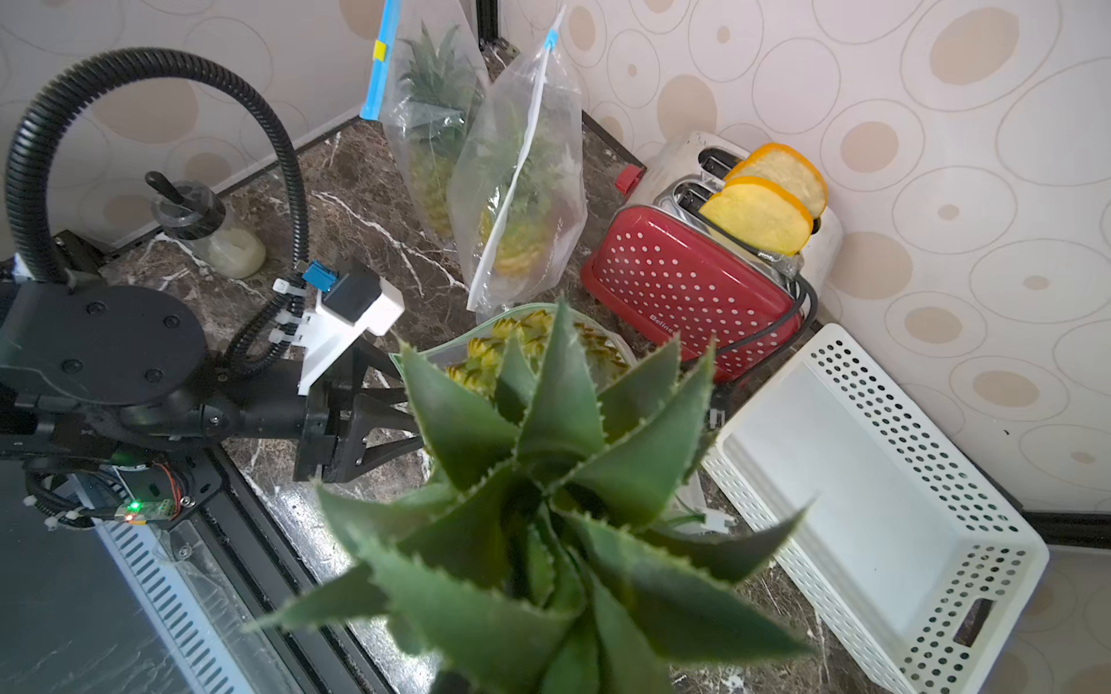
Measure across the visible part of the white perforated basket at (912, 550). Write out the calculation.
True size: about 26.3 cm
Edges: (807, 597), (960, 452)
Size in the image = sqrt((960 - 807)^2 + (597 - 452)^2) = 211 px
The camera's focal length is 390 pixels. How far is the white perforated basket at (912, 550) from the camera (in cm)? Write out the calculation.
Depth = focal length * true size / size in the image = 390 * 26.3 / 211 = 48.6 cm
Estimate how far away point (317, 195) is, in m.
0.591
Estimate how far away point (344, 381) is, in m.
0.298
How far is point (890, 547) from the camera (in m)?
0.515
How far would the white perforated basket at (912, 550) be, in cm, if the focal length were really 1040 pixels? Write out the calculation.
Depth = focal length * true size / size in the image = 1040 * 26.3 / 211 = 129.6 cm
